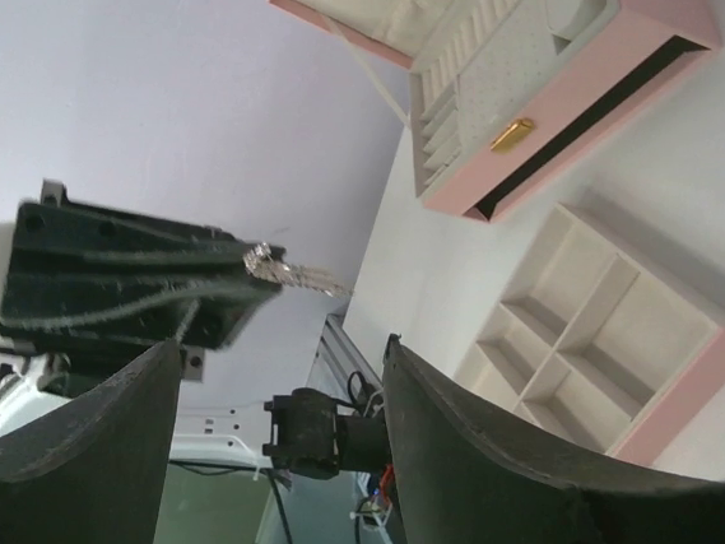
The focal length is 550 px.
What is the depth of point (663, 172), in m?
0.364
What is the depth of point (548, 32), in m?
0.385
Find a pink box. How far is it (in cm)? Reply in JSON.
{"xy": [501, 74], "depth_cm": 43.2}
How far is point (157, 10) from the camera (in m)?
0.712
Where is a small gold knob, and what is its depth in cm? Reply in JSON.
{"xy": [516, 131], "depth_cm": 41.1}
